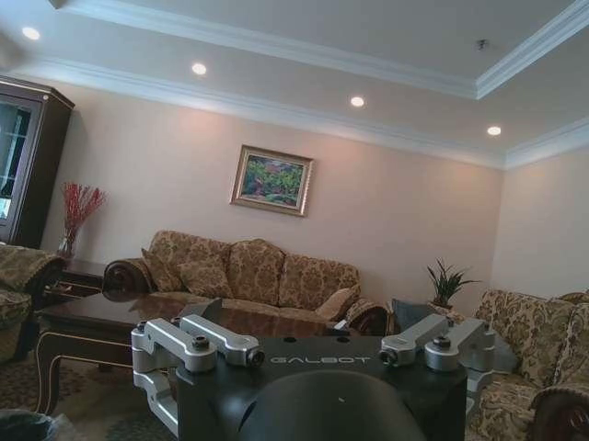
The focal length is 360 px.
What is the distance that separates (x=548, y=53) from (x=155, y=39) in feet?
9.833

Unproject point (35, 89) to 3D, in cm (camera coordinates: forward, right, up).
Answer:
(335.0, -238.8, 125.7)

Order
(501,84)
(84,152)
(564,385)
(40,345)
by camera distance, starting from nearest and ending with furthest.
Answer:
(564,385)
(40,345)
(501,84)
(84,152)

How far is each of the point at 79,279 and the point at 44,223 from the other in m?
1.262

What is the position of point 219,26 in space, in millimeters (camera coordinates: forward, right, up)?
(2930, -576, 1617)

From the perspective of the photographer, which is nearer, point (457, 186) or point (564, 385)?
point (564, 385)

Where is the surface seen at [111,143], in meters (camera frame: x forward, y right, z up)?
(3.824, -1.900, 0.849)

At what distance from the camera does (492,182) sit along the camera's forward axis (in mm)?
4166

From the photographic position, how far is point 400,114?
145.53 inches

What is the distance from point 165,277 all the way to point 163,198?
3.676 ft

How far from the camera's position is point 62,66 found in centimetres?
384.0

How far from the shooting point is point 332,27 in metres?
2.694

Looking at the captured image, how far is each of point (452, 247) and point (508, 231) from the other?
0.614 m

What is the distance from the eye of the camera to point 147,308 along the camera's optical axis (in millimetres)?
2061

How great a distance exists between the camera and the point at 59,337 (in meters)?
1.643

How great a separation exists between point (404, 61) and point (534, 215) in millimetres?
2071

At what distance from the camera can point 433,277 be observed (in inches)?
157.63

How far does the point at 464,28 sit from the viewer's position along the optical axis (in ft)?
8.021

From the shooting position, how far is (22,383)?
6.483ft

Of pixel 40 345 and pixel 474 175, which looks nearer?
pixel 40 345

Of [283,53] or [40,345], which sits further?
[283,53]

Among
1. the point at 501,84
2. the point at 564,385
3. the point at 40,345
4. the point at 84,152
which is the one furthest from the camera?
the point at 84,152

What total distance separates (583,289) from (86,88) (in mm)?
5071
